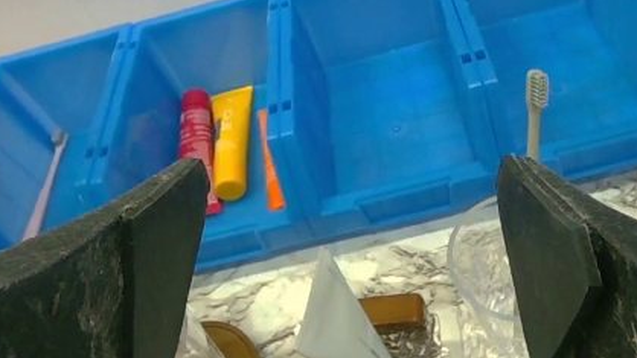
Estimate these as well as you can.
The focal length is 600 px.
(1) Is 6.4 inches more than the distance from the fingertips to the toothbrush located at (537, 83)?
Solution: No.
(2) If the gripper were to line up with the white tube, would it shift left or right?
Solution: Left.
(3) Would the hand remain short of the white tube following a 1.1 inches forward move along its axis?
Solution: No.
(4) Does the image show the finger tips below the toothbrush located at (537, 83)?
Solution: Yes.
